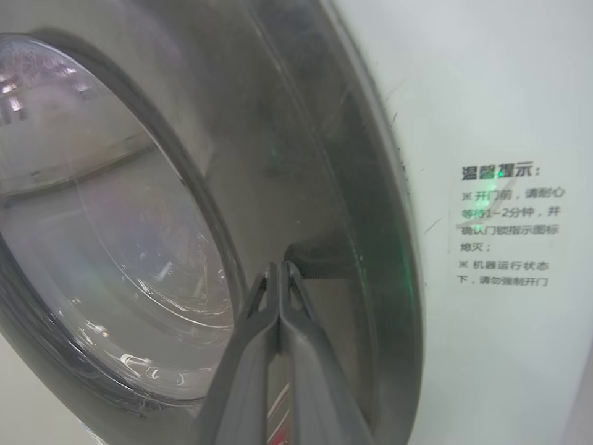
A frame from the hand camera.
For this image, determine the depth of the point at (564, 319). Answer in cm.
12.1 cm, roughly.
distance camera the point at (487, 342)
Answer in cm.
That's 13.6 cm.
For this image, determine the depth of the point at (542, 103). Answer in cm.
Estimated at 9.7 cm.
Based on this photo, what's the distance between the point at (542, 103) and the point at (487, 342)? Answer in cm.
Just about 9.7 cm.
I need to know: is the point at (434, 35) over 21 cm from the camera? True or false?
false
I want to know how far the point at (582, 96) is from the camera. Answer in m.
Estimated at 0.093 m.
